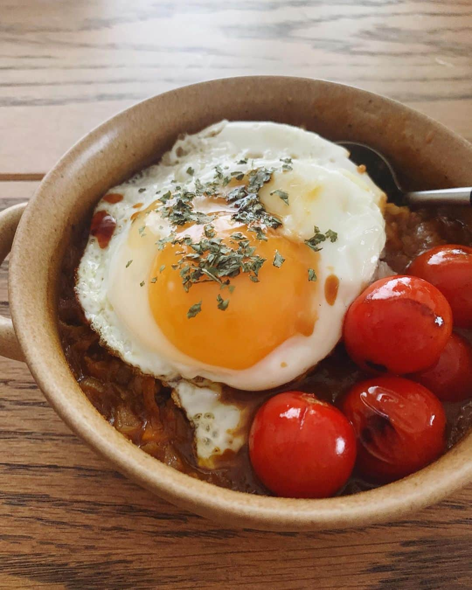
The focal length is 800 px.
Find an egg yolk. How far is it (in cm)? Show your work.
Location: (246, 303)
Endpoints: (151, 311), (315, 289)
Span in the image = sqrt((315 - 151)^2 + (311 - 289)^2) = 165 px
Actual span ≈ 4.1 cm
Depth = focal length * actual span / span in the image = 800 * 4.1 / 165 = 19.9 cm
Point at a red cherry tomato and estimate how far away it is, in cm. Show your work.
Location: (397, 325)
Endpoints: (345, 345), (449, 307)
Span in the image = sqrt((449 - 345)^2 + (345 - 307)^2) = 111 px
Actual span ≈ 2.6 cm
Depth = focal length * actual span / span in the image = 800 * 2.6 / 111 = 18.7 cm
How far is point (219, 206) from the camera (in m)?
0.21
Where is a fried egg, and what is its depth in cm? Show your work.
Location: (246, 241)
Endpoints: (111, 350), (359, 168)
Span in the image = sqrt((359 - 111)^2 + (350 - 168)^2) = 308 px
Actual span ≈ 7.9 cm
Depth = focal length * actual span / span in the image = 800 * 7.9 / 308 = 20.5 cm
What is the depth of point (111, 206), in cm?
22.5
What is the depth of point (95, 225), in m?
0.22
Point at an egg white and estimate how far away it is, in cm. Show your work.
Location: (307, 206)
Endpoints: (90, 320), (371, 180)
Span in the image = sqrt((371 - 90)^2 + (320 - 180)^2) = 314 px
Actual span ≈ 8.3 cm
Depth = focal length * actual span / span in the image = 800 * 8.3 / 314 = 21.1 cm
